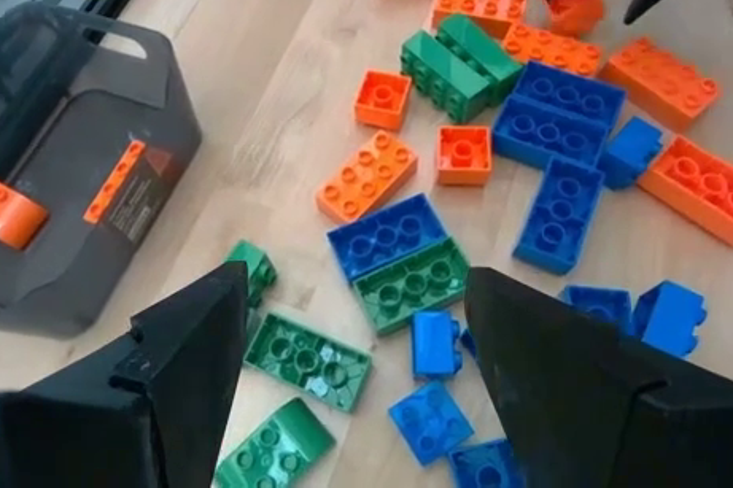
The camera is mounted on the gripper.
Input: Using only one horizontal arrow key, which one, right or left, walks a crosshair from the green studded plastic brick @ (290, 352) onto the green block @ (417, 283)?
Output: right
Input: From the camera's view, to catch the green block @ (417, 283) before it topples sideways into the green studded plastic brick @ (290, 352), put the support on its right or left side?
Output: left
